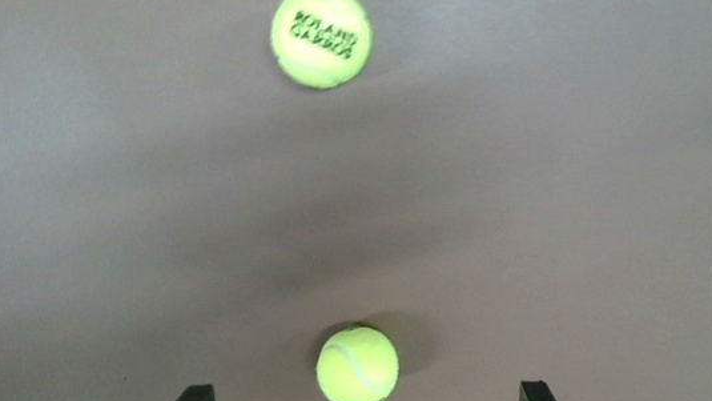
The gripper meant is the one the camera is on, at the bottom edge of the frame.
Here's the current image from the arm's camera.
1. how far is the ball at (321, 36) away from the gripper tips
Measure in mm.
249
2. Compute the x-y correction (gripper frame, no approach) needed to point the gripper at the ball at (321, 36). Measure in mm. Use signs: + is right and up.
(-41, 149)
